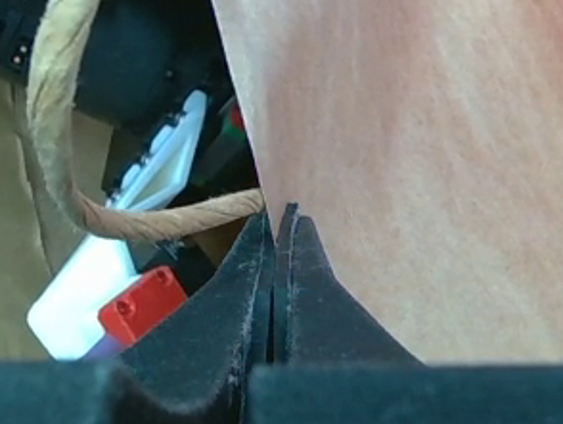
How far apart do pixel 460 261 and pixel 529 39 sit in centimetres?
10.3

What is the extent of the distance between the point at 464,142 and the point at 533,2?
8.5 centimetres

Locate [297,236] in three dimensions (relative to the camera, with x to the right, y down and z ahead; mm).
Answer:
(3, 4, 132)

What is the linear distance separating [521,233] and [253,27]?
0.393 ft

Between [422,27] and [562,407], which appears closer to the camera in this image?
[562,407]

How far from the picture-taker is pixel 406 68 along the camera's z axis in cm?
21.5

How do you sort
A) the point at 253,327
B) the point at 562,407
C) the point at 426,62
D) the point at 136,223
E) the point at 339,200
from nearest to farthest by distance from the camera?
the point at 562,407 → the point at 253,327 → the point at 136,223 → the point at 339,200 → the point at 426,62

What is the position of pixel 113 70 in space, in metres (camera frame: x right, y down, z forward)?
(-0.046, -0.039, 0.206)

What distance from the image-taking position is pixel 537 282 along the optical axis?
233 millimetres

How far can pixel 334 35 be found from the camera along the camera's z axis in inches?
7.33

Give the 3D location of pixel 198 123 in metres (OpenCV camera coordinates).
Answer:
(-0.023, -0.025, 0.208)

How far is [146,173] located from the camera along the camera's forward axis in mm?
216

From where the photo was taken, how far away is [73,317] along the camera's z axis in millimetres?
188

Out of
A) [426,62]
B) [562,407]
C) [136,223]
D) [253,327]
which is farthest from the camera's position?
[426,62]

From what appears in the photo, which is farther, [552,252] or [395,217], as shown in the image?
[552,252]

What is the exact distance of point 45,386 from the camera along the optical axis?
0.034m

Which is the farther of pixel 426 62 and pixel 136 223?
pixel 426 62

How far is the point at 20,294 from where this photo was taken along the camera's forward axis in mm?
264

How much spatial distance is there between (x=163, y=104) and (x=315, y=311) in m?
0.132

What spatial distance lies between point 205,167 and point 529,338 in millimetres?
106

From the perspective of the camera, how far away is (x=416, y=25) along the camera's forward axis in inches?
8.81

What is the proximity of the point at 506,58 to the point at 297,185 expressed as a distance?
0.420 feet

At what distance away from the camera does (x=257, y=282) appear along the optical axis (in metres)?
0.109
